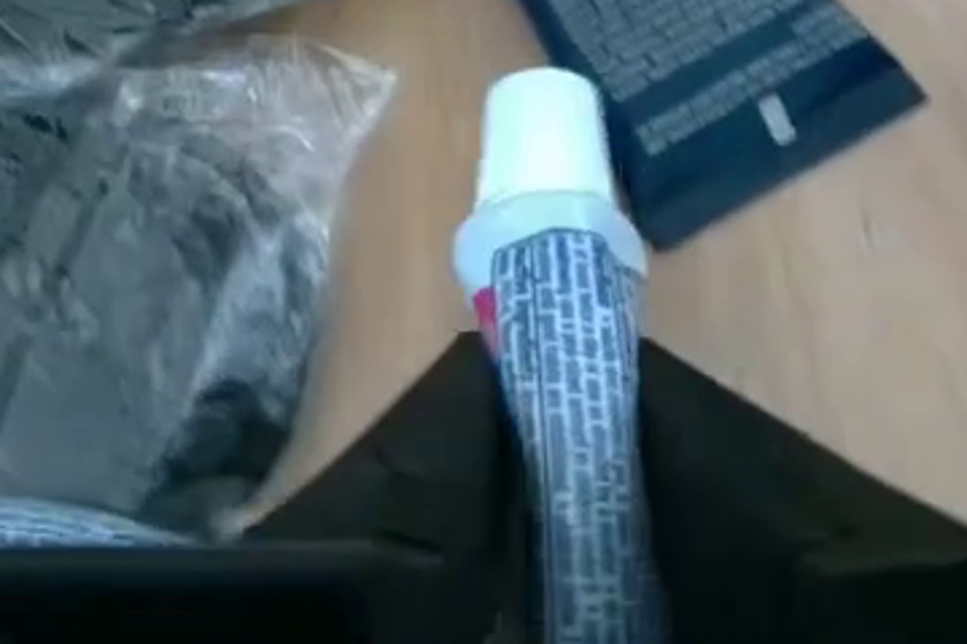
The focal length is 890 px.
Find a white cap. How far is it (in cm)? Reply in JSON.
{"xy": [545, 133], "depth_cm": 9.5}
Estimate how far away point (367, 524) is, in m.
0.062
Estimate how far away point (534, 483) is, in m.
0.080
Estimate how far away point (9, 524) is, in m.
0.084
